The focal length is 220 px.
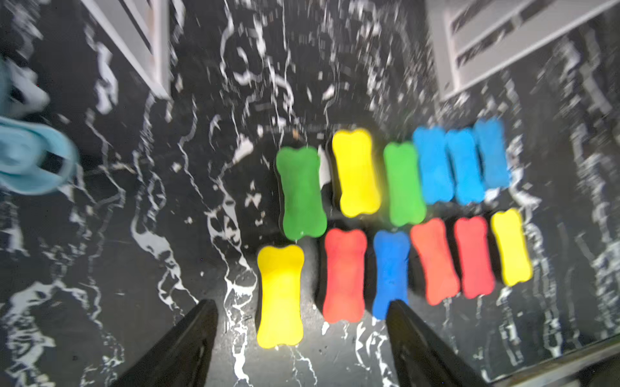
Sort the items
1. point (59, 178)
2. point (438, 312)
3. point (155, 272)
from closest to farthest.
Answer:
1. point (59, 178)
2. point (155, 272)
3. point (438, 312)

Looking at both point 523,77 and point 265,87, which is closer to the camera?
point 265,87

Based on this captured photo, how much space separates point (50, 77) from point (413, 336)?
10.92 inches

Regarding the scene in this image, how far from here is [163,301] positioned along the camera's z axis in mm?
167

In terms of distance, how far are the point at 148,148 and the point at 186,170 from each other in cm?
3.3

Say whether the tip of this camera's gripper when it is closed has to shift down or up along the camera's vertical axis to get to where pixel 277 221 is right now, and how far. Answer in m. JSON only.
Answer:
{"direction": "up", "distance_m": 0.024}

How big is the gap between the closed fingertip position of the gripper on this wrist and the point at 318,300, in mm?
102

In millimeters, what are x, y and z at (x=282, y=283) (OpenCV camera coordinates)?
(-16, 69, 168)

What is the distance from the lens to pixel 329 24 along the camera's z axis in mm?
220

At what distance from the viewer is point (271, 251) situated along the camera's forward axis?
0.564ft

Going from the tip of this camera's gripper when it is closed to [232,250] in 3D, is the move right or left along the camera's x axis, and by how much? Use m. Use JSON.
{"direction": "left", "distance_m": 0.060}

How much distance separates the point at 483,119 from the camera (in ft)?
0.839

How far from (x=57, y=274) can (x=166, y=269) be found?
0.231 ft

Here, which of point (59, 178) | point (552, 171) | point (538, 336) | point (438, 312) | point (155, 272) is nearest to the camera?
point (59, 178)

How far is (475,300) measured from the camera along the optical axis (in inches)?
9.06

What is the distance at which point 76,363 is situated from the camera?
152 millimetres

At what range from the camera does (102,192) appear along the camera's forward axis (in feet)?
0.539

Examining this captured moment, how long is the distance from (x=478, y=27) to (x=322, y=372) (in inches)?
13.20

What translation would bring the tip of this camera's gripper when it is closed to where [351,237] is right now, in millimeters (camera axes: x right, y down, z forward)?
(42, -11, 92)

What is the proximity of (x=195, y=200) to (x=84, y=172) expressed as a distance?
8.1 centimetres

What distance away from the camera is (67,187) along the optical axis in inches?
6.28

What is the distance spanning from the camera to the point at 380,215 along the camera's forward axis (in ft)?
0.702

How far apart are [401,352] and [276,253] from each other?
0.108 m

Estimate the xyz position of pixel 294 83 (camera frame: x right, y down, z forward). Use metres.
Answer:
(-0.008, -0.095, 0.207)

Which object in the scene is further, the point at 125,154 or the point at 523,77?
the point at 523,77

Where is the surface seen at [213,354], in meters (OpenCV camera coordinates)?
(-0.071, 0.123, 0.172)

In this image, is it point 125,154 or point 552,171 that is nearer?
point 125,154
